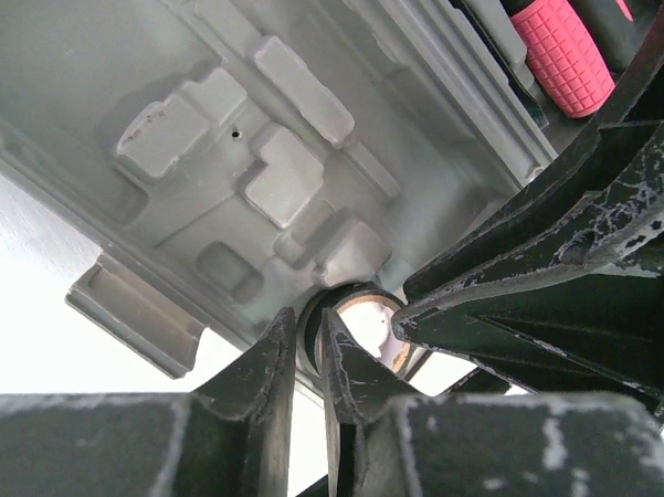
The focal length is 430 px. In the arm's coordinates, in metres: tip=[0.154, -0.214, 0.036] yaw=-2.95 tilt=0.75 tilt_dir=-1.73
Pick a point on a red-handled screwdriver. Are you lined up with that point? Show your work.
Red-handled screwdriver: at (565, 60)
Going straight down, the gripper lands at: (295, 308)
Gap right in the image ≈ 0.108 m
Gap up in the image ≈ 0.093 m
Image right, in the arm's axes = (cos(yaw), sin(yaw)) = (cos(-2.95), sin(-2.95)) = (-0.982, -0.190)
Image up, in the arm's axes = (-sin(yaw), cos(yaw)) = (0.190, -0.982)
Move = gap right · image right + gap up · image up = 0.108 · (-0.982, -0.190) + 0.093 · (0.190, -0.982) = (-0.088, -0.112) m
Target = tip + move = (0.154, -0.214) + (-0.088, -0.112) = (0.066, -0.326) m
Length of the move = √((-0.088)² + (-0.112)²) = 0.142 m
Lined up (within 0.02 m)? 0.142 ≥ 0.02, so no
